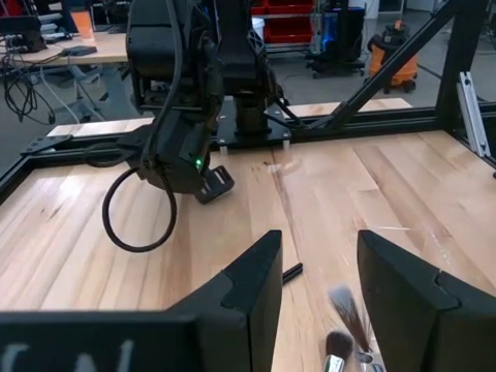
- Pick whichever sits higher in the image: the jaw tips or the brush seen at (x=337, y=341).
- The jaw tips.
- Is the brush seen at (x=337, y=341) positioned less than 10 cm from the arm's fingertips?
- No.
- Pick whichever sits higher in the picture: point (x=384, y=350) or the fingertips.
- The fingertips.
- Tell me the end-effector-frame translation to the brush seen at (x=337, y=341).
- Right by 2.8 cm, down by 15.8 cm, forward by 12.1 cm.
